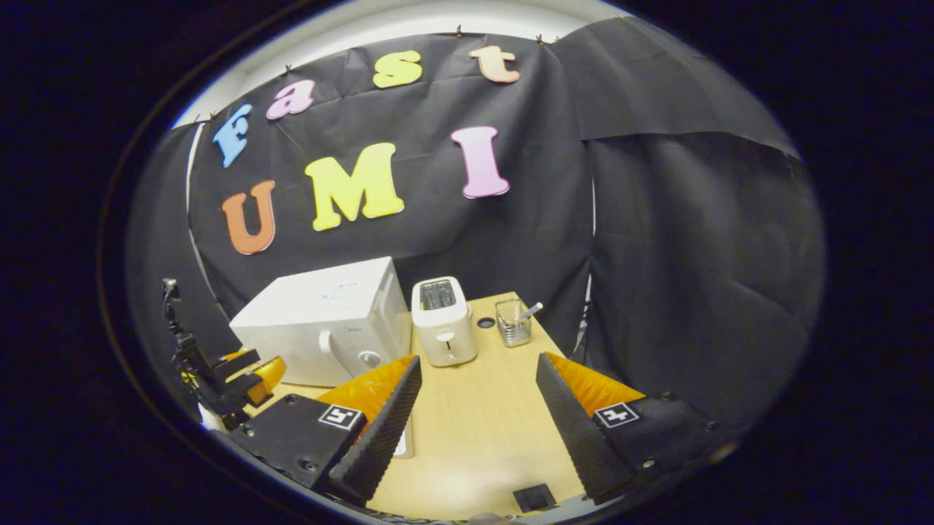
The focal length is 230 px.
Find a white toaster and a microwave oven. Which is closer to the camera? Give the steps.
White toaster: at (443, 321), depth: about 46.7 cm
Microwave oven: at (320, 321), depth: about 34.3 cm
Comparison: 34.3 < 46.7
Closer: microwave oven
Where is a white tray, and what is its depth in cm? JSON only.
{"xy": [407, 440], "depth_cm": 29.3}
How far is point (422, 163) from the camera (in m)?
0.739
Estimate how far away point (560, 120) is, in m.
0.727
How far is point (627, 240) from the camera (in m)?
0.733
